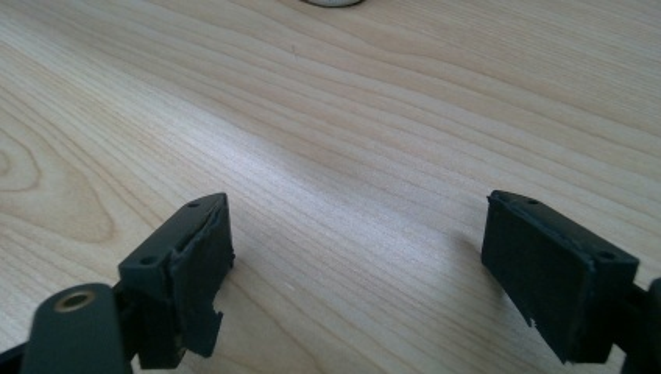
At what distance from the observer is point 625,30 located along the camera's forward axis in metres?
0.153

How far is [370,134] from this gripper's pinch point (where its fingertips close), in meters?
0.030

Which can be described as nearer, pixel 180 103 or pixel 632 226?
pixel 632 226

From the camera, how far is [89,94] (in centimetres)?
13.6

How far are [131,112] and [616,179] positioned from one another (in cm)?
17.9

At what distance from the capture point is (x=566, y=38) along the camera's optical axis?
0.495 ft

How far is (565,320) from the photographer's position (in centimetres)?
6.3

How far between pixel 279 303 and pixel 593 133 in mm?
128

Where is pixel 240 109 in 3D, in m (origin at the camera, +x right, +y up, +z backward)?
(-0.035, 0.030, -0.132)

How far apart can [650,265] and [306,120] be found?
120 millimetres

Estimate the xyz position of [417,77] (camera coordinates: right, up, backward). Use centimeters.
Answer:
(3.6, 4.5, -14.0)

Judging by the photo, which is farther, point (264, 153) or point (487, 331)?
point (264, 153)

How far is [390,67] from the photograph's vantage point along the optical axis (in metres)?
0.142

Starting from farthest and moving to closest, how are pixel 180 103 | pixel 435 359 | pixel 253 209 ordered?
pixel 180 103 → pixel 253 209 → pixel 435 359

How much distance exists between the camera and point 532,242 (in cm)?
7.1

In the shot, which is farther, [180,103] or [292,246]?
[180,103]

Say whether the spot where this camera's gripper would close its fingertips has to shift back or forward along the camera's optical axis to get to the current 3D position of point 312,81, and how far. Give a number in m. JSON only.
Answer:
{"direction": "forward", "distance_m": 0.026}

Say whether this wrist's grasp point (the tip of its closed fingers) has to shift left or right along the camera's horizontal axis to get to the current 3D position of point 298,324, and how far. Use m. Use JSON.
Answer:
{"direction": "left", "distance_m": 0.018}

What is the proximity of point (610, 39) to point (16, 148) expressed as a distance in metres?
0.247

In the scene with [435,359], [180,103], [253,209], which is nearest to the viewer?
[435,359]

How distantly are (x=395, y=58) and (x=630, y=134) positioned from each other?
0.306ft

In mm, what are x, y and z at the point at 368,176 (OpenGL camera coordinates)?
(13, 3, -117)

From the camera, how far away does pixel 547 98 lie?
13.4 centimetres

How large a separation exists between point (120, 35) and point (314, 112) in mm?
101

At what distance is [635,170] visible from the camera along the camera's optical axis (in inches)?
4.63

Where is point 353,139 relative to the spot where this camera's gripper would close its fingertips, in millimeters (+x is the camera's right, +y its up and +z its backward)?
(0, 24, -12)

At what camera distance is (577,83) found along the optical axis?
137mm
